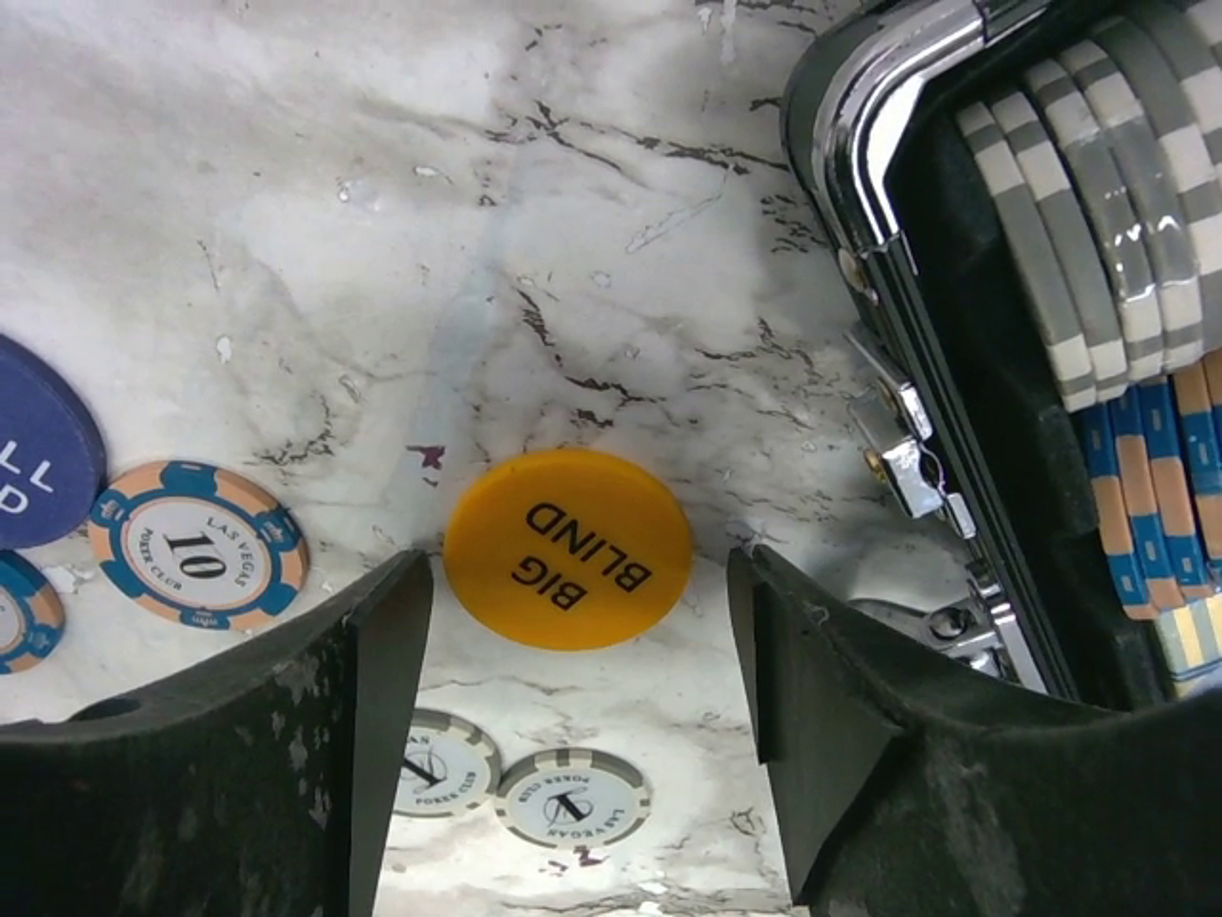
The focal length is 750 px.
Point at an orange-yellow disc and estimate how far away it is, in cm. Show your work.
Location: (566, 543)
Opposite edges: (443, 550), (692, 550)
Size in the image = 692 - 443 = 249 px
Physical size ≈ 4.8 cm
Distance = focal length × physical size / size in the image = 750 × 4.8 / 249 = 14.5 cm
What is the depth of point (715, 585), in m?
0.156
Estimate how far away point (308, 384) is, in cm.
12.9
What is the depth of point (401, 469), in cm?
13.9
